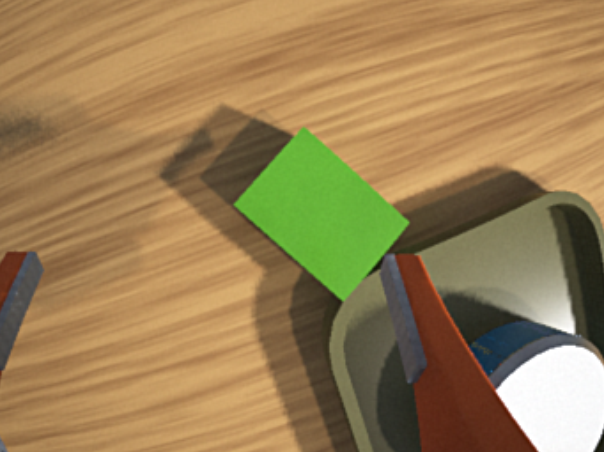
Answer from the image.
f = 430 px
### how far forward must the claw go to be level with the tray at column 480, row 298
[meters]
0.036 m.

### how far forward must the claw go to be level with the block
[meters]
0.047 m.

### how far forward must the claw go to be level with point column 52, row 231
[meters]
0.057 m.

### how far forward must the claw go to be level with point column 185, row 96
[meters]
0.092 m.

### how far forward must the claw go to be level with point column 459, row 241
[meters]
0.041 m.

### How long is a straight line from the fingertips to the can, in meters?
0.139 m.

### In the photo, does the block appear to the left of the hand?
No.

